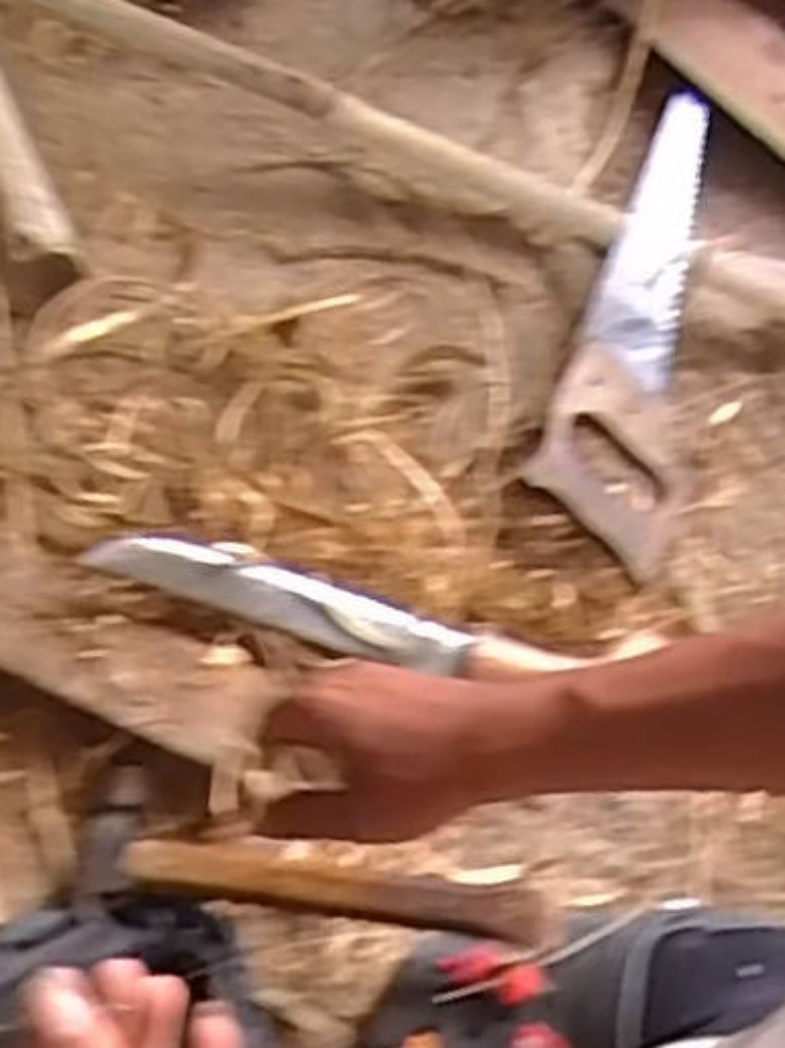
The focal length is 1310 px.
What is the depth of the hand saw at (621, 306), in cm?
87.2
